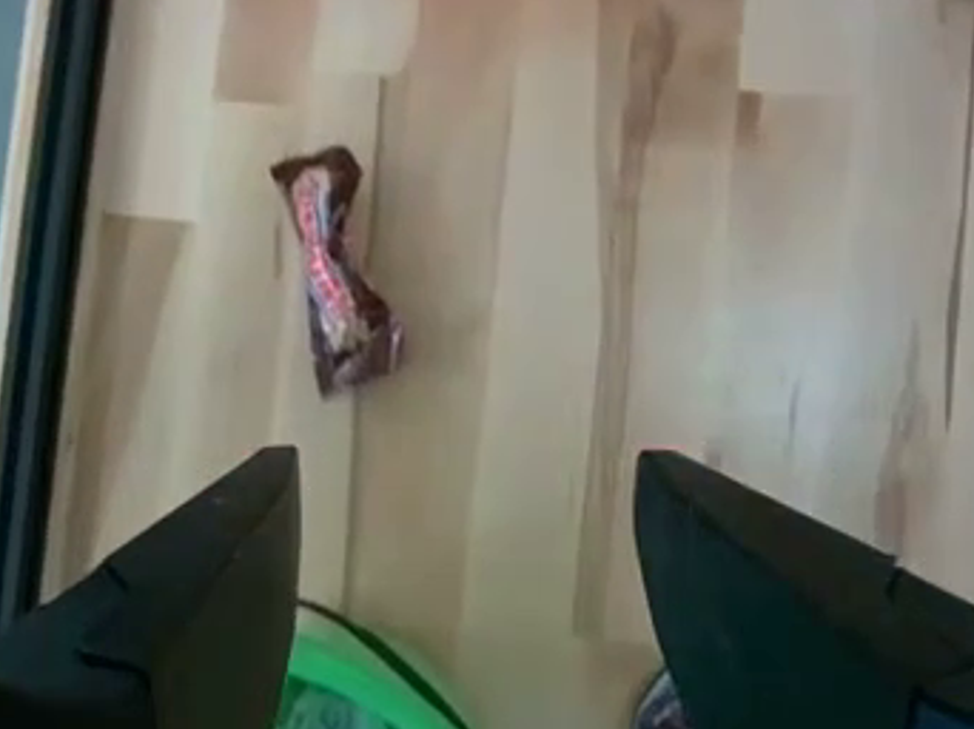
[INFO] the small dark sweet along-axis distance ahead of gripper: 10 in
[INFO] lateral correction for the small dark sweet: 1 in left
